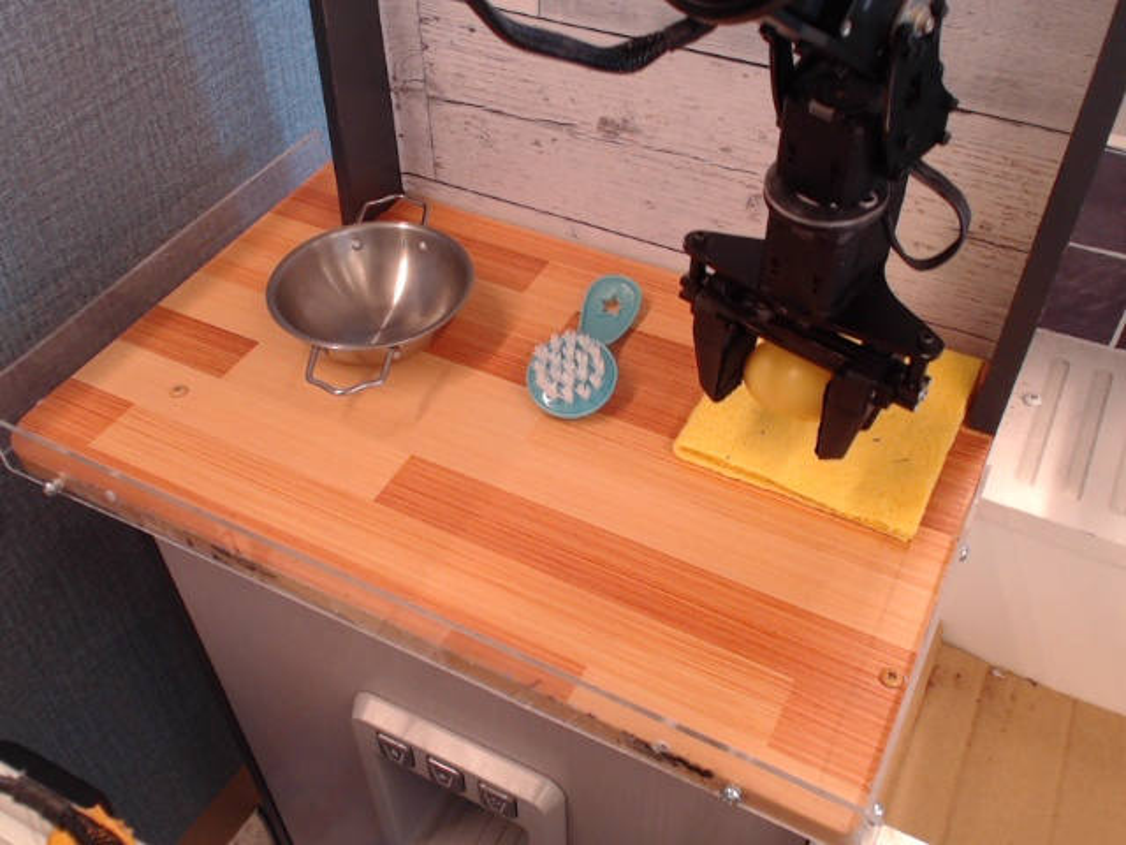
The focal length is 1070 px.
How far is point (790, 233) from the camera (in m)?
0.356
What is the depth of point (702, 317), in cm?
40.8
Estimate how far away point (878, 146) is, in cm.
32.6
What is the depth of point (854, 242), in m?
0.354
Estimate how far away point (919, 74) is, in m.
0.303
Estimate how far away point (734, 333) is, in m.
0.414
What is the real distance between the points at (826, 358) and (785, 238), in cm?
5.4
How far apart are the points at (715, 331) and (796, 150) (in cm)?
9.0
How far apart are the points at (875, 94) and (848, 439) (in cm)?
12.9
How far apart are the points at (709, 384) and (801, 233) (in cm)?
10.2
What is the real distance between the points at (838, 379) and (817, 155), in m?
0.085
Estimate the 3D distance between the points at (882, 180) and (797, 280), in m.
0.048
